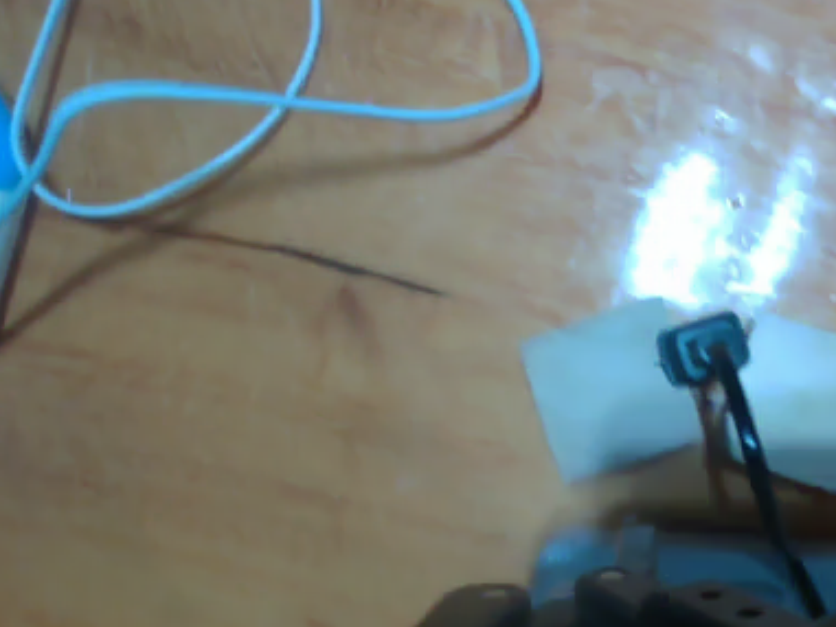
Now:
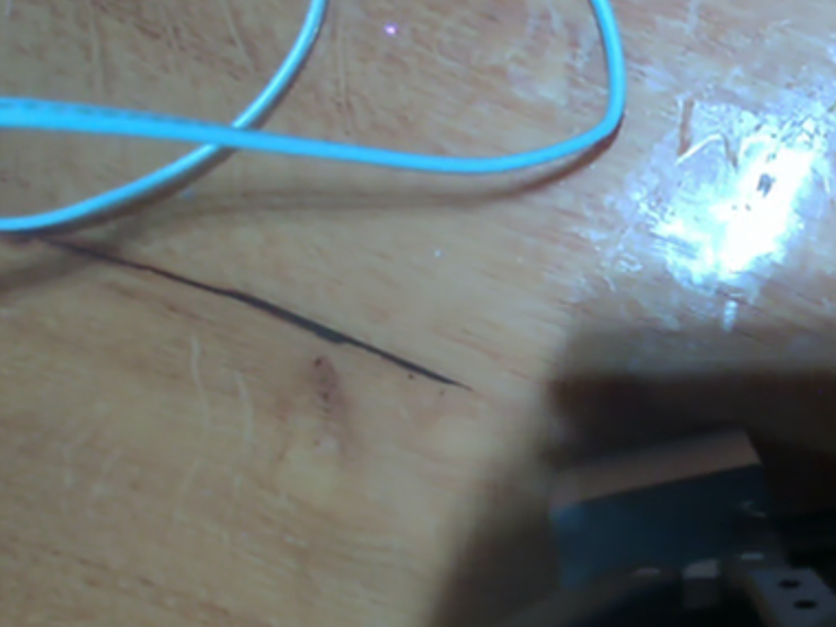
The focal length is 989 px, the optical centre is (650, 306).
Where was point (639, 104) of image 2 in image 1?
[554, 73]
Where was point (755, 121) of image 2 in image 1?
[640, 77]
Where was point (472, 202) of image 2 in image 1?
[442, 161]
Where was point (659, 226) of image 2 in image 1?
[581, 160]
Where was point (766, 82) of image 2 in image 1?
[644, 48]
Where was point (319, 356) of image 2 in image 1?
[343, 286]
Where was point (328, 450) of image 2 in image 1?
[357, 355]
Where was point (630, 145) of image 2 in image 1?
[551, 105]
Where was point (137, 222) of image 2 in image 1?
[200, 205]
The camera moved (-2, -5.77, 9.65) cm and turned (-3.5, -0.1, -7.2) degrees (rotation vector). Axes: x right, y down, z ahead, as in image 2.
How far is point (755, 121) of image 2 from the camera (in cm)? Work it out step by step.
Match in image 1: (640, 77)
Lens distortion: small
Corrected for the turn = (640, 77) rotated by (3.5, 0.1, 7.2) degrees = (675, 13)
Parallax in y = 13 - 121 = -108 px
Pixels from centre = 13 - 306 = -293 px
Depth = (focal length × move down - pixels from centre × move ahead) / parallax = (989 × (-5.77) - (-293) × 9.65) / (-108) = (-5706.53 - (-2827.45)) / (-108) = -2879.08 / (-108) = 26.7 cm
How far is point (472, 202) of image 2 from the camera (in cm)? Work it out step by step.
Match in image 1: (442, 161)
Lens distortion: small
Corrected for the turn = (442, 161) rotated by (3.5, 0.1, 7.2) degrees = (465, 74)
Parallax in y = 74 - 202 = -128 px
Pixels from centre = 74 - 306 = -232 px
Depth = (focal length × move down - pixels from centre × move ahead) / parallax = (989 × (-5.77) - (-232) × 9.65) / (-128) = (-5706.53 - (-2238.8)) / (-128) = -3467.73 / (-128) = 27.1 cm
